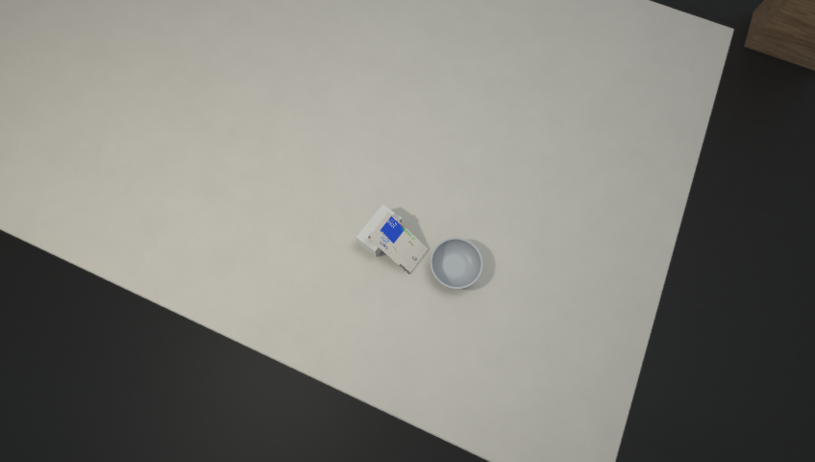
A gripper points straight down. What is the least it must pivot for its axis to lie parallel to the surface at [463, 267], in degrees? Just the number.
88
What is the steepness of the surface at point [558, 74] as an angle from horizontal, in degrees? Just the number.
0
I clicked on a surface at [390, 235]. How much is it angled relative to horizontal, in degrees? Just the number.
30
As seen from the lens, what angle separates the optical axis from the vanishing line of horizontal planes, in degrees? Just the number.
72
